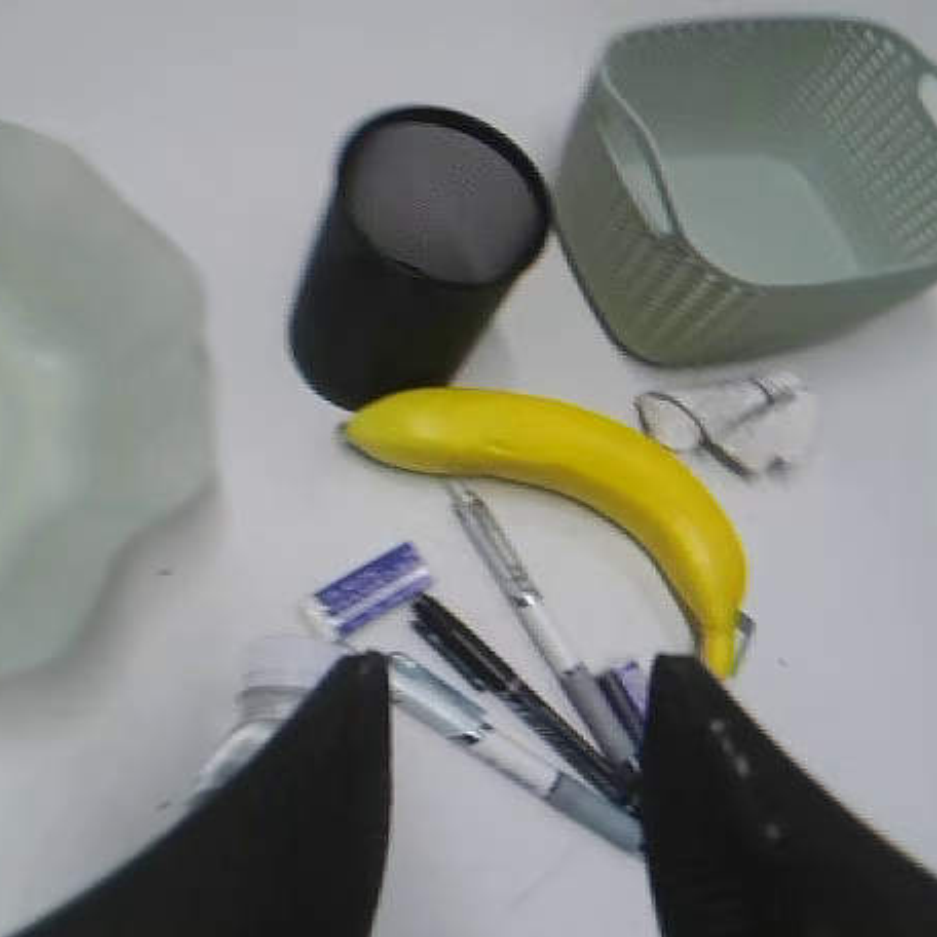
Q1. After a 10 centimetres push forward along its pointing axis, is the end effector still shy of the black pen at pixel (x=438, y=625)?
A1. yes

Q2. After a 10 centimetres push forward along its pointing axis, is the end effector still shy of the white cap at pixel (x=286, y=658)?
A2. yes

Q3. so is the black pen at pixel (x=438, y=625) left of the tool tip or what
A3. yes

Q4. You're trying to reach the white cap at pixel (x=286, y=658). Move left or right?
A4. Left.

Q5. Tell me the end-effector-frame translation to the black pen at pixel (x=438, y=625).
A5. Left 2.6 centimetres / down 12.1 centimetres / forward 23.6 centimetres.

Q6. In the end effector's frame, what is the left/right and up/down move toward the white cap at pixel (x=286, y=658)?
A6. Left 8.0 centimetres / down 12.3 centimetres.

